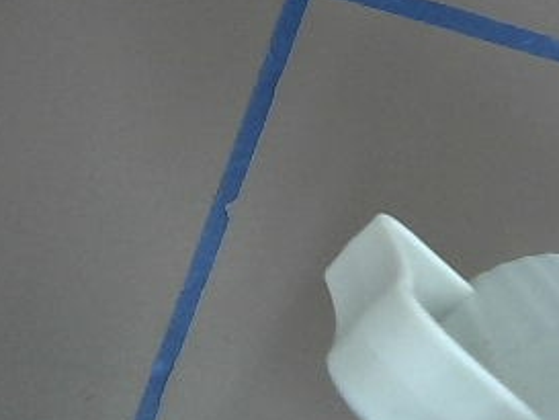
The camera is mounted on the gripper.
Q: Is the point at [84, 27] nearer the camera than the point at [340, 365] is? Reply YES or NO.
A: NO.
